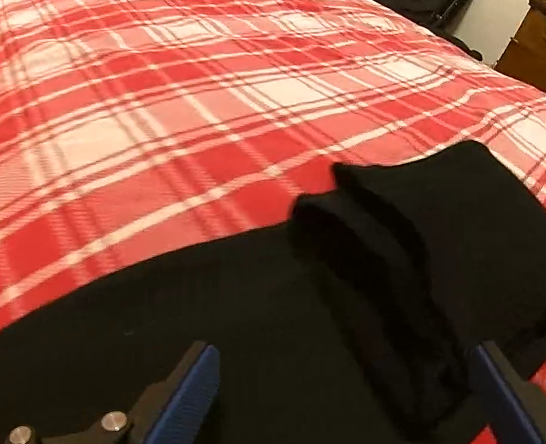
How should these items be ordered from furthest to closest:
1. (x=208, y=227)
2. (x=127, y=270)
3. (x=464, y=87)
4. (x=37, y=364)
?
(x=464, y=87)
(x=208, y=227)
(x=127, y=270)
(x=37, y=364)

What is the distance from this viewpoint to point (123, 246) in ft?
0.573

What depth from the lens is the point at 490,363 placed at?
0.280ft

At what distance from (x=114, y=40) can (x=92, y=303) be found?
0.984 feet

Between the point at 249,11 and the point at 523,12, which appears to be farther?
the point at 523,12

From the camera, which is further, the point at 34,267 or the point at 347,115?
the point at 347,115

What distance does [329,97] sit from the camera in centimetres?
30.1

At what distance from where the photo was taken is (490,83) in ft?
1.235

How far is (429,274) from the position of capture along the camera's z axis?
0.143 meters

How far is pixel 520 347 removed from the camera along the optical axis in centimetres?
14.2

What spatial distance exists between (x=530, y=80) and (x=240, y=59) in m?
1.358

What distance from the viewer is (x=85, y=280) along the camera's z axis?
15.9 cm

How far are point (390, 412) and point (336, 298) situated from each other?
0.056m

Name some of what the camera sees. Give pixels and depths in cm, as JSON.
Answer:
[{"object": "black pants", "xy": [247, 318], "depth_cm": 15.0}]

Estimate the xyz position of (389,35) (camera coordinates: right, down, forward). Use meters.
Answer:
(0.160, -0.282, 0.475)

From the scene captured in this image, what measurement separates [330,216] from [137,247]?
0.097 meters

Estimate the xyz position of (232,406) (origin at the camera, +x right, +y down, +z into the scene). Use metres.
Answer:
(-0.018, 0.070, 0.128)

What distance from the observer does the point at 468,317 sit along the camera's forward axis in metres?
0.139
